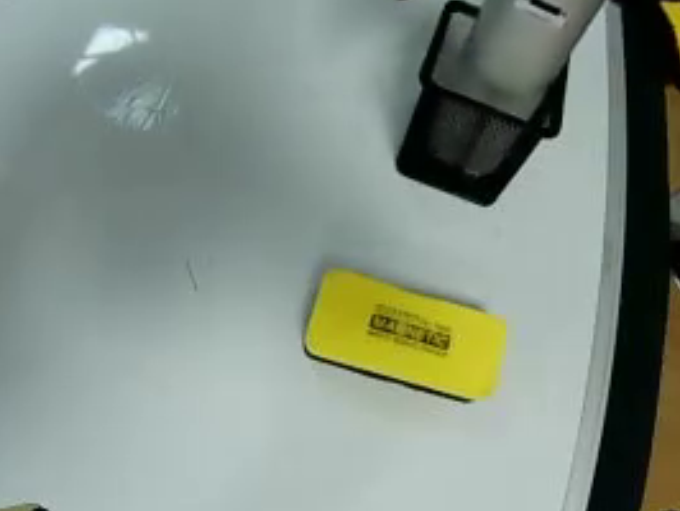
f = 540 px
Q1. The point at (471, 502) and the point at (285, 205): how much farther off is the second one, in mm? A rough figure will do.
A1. 54 mm behind.

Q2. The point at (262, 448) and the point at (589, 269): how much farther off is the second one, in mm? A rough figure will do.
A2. 56 mm behind.

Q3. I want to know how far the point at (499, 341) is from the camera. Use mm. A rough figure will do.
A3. Roughly 293 mm.

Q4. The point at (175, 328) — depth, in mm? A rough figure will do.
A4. 307 mm.

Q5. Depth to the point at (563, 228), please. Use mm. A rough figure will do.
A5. Estimated at 353 mm.

